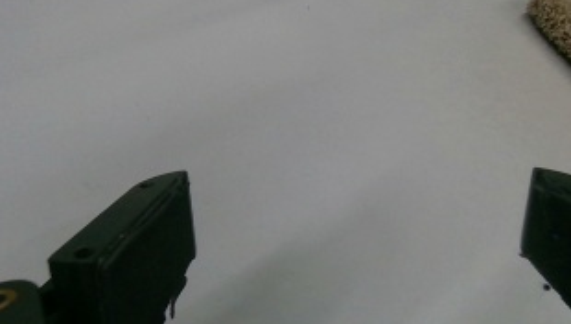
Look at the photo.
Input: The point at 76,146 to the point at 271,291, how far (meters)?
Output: 0.098
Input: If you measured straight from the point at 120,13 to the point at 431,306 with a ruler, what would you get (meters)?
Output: 0.204
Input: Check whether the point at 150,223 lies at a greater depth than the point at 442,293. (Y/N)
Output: N
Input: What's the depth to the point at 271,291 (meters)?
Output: 0.136
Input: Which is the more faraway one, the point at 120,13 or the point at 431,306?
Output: point at 120,13
